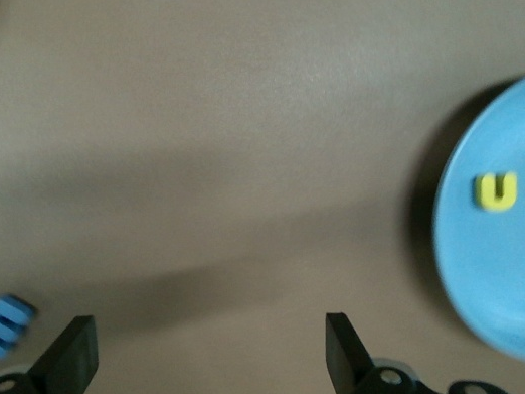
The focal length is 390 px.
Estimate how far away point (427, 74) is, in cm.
25.4
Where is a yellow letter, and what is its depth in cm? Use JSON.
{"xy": [495, 191], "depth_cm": 26.0}
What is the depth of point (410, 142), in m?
0.259
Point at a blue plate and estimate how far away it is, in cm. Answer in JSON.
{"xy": [495, 236], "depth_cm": 26.5}
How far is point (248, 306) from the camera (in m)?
0.266
